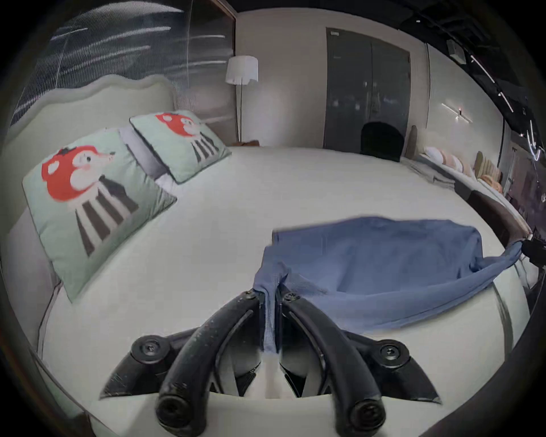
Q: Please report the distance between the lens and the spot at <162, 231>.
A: Looks like 31.7 cm.
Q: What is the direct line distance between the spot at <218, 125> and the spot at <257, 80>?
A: Roughly 73.7 cm in a straight line.
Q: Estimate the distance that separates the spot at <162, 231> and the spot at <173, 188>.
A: I get 26.0 cm.
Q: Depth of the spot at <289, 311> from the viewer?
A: The depth is 7.7 cm.
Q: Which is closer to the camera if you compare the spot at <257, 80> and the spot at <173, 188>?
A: The spot at <173, 188> is closest.
